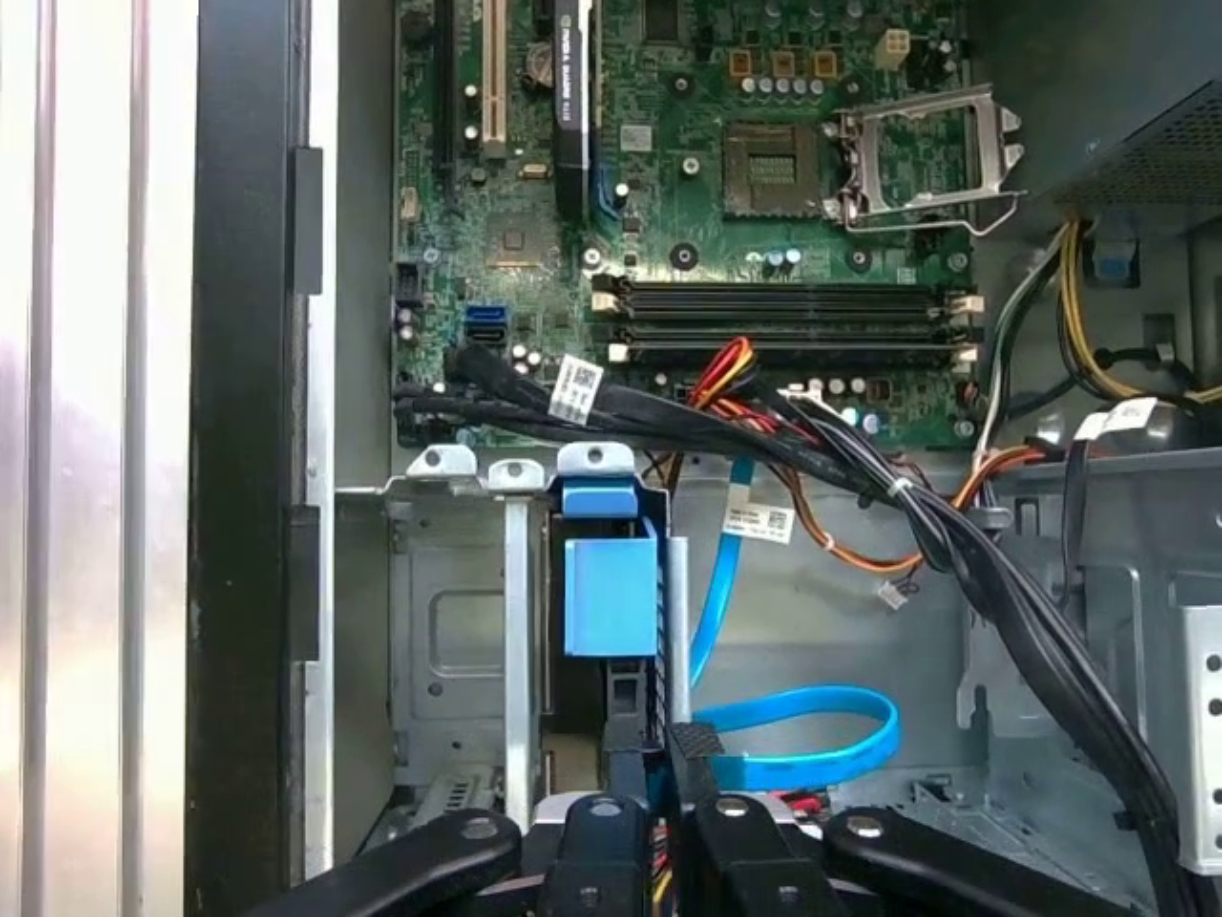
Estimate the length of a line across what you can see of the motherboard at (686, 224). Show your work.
Real size ≈ 23.0 cm
Opposite edges: (396, 224), (957, 224)
Size in pixels = 957 - 396 = 561 px
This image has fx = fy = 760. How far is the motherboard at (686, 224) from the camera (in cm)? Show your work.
Depth = focal length * real size / size in pixels = 760 * 23.0 / 561 = 31.2 cm
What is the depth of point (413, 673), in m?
0.317
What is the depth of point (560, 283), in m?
0.315
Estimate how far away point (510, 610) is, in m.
0.172
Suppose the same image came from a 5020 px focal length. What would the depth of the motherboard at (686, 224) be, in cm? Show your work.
Depth = focal length * real size / size in pixels = 5020 * 23.0 / 561 = 205.8 cm
